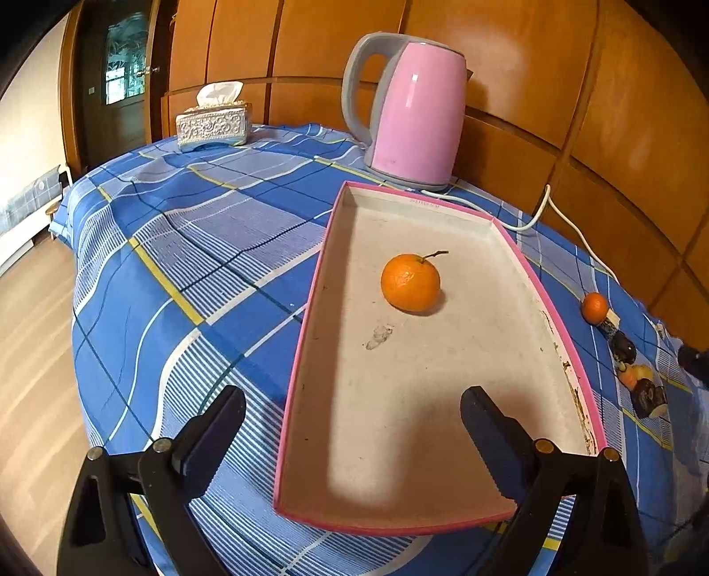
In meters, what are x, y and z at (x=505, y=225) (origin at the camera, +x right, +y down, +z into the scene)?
(0.232, -0.125, 0.352)

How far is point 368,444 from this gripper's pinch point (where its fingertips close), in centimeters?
3.4

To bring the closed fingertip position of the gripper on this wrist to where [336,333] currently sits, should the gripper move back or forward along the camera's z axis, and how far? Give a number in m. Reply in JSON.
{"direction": "forward", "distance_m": 0.035}

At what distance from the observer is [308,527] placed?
3.75 inches

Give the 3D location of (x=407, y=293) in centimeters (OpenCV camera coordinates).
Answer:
(3.5, -1.0, 17.2)

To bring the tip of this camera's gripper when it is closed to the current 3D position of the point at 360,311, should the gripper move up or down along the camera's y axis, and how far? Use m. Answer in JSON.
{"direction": "up", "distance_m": 0.033}

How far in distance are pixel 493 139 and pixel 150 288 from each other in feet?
1.907

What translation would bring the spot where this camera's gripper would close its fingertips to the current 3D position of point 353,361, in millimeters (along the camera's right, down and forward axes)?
(1, -4, 24)

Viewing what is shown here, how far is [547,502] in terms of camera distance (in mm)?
40

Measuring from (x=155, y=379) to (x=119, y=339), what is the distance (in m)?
0.064

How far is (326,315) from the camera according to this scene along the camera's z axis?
17.4 cm

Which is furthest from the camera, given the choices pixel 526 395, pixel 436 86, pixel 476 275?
pixel 436 86

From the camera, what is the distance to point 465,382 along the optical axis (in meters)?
0.155

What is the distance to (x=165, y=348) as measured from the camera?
14.4 centimetres

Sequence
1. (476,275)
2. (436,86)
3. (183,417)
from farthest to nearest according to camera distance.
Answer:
(436,86), (476,275), (183,417)

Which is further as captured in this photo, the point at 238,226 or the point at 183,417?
the point at 238,226

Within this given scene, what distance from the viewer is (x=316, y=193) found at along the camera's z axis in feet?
1.034

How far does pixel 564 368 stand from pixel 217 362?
0.772ft

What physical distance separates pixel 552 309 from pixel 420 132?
287 millimetres

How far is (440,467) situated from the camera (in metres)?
0.116

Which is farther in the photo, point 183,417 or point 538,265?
point 538,265

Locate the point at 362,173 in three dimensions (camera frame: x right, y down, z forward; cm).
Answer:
(1.5, -20.4, 37.7)

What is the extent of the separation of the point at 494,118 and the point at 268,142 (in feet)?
1.538

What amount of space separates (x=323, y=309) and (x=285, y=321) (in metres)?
0.026

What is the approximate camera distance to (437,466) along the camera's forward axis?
11.7 cm

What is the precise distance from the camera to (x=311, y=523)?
7.0cm
